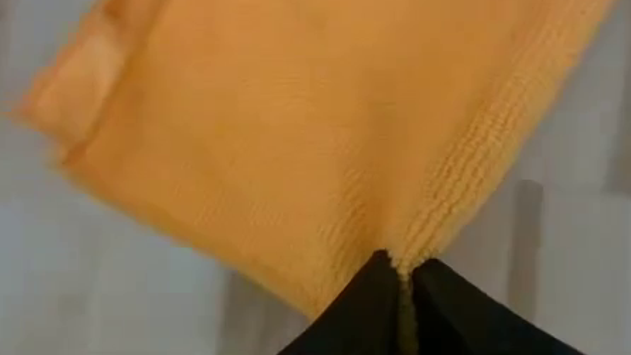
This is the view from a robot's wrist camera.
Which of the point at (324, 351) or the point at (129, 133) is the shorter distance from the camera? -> the point at (324, 351)
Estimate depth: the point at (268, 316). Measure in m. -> 0.147 m
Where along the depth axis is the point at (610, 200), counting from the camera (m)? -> 0.142 m
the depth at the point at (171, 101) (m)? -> 0.154 m
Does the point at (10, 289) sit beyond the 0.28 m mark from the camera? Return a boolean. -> false
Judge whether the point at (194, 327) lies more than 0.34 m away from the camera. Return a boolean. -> false
